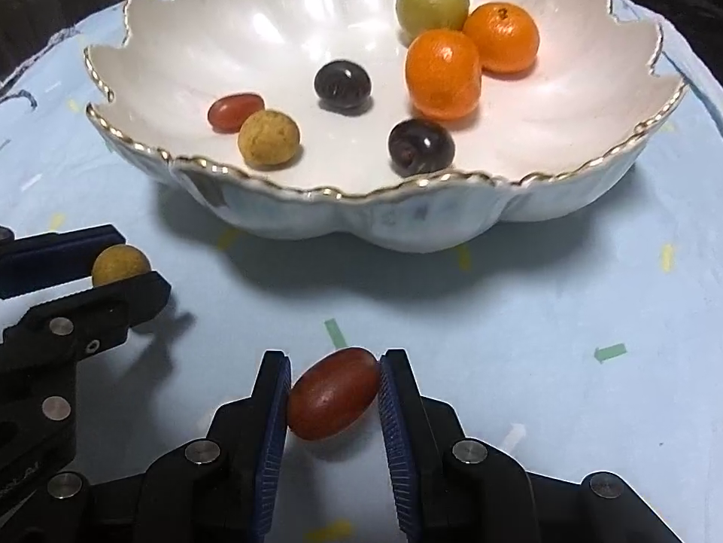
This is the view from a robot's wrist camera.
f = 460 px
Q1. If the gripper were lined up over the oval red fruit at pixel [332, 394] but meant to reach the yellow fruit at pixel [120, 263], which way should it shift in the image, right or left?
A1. left

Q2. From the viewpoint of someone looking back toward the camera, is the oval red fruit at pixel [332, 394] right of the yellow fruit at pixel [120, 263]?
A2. no

